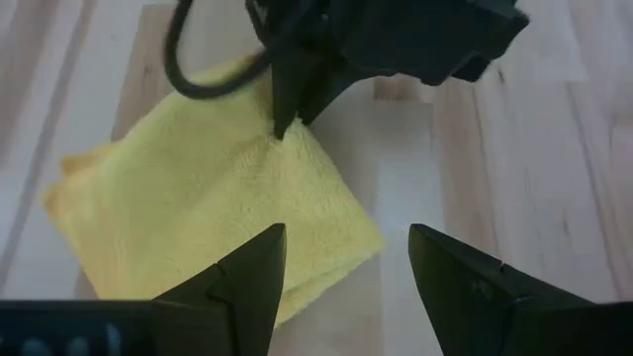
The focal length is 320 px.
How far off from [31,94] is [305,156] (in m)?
0.19

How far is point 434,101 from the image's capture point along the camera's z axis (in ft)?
0.77

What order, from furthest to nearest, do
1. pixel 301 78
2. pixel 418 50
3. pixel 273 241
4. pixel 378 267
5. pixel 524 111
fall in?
1. pixel 524 111
2. pixel 378 267
3. pixel 301 78
4. pixel 418 50
5. pixel 273 241

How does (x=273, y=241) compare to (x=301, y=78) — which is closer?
(x=273, y=241)

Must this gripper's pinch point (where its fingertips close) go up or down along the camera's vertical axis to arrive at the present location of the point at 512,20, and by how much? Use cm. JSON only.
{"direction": "up", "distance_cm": 7.1}

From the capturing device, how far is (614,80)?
0.26 metres

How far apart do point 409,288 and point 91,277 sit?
18.2cm

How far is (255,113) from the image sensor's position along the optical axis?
20.4cm

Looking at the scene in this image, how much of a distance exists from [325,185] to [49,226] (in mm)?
165

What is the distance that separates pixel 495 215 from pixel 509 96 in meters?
0.10

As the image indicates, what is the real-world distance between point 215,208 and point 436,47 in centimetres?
14.5

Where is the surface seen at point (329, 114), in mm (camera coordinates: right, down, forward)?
(8, -46, 225)

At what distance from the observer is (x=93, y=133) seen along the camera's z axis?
0.21 meters

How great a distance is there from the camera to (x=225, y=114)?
19.9 cm

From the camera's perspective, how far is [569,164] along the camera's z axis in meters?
0.23

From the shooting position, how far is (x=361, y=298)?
0.19m

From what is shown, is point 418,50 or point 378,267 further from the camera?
point 378,267

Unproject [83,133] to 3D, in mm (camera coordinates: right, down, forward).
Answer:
(-153, -30, 206)

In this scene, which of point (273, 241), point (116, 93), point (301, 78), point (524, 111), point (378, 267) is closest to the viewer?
point (273, 241)

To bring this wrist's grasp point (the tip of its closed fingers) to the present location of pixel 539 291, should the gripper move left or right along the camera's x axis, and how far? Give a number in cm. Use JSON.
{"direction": "right", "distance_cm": 3.2}

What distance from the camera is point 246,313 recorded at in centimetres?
6.6

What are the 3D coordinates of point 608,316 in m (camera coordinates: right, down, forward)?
(0.037, 0.018, 0.041)

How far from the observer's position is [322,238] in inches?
7.27

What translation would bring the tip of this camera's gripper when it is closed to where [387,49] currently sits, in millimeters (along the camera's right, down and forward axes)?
(13, -63, 1)

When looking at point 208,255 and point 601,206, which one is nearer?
point 208,255

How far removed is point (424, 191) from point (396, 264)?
53 millimetres

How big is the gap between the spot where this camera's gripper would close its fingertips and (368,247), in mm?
83
